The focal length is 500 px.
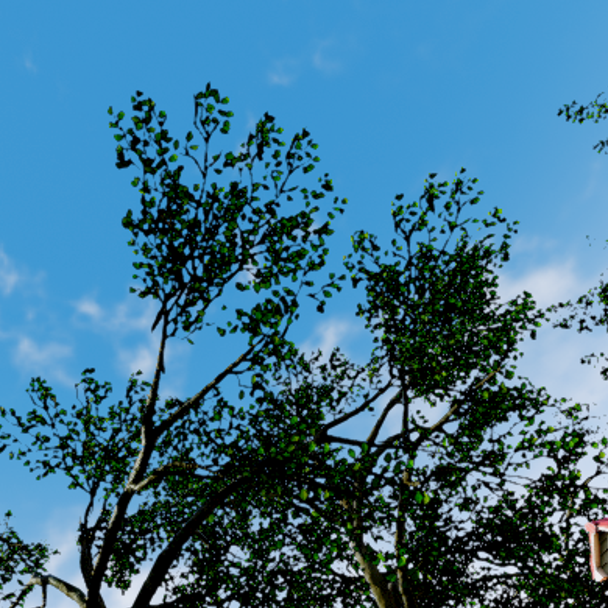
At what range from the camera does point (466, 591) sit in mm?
9168

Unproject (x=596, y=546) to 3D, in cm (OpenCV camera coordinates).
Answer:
(931, 789, 1590)

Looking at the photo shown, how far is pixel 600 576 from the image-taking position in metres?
15.6

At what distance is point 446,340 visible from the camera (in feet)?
30.6

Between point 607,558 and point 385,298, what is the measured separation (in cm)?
1105

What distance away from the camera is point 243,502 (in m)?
5.95

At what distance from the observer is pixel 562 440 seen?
1805 centimetres

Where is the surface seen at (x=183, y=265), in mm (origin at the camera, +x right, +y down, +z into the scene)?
(-1582, -443, 6422)

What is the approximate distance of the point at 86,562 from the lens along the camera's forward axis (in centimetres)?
769

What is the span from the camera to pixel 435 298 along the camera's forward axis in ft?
60.9

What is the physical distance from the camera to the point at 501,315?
952 cm

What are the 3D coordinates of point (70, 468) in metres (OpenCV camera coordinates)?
(-3.94, 2.78, 7.76)

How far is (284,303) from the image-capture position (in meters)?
6.00
